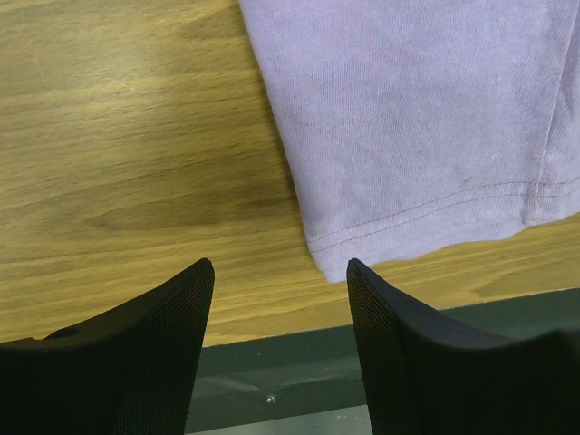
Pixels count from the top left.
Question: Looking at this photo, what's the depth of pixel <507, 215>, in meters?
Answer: 0.169 m

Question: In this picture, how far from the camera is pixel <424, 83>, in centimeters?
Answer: 13.0 cm

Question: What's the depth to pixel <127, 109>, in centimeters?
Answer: 12.3 cm

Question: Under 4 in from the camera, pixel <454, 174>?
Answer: no

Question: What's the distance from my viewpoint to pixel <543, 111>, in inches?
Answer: 5.6 in

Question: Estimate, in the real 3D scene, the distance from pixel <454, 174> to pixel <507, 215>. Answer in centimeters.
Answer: 3.9 cm

